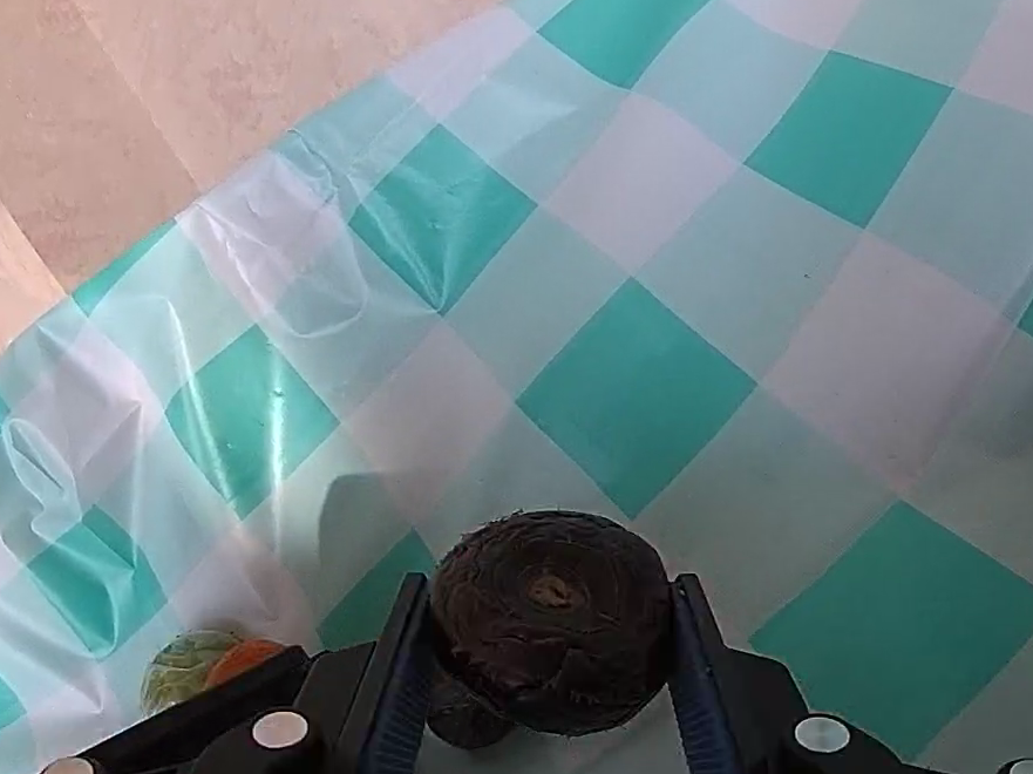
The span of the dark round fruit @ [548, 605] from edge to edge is 3.6 cm.
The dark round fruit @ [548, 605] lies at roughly 10.8 cm from the camera.
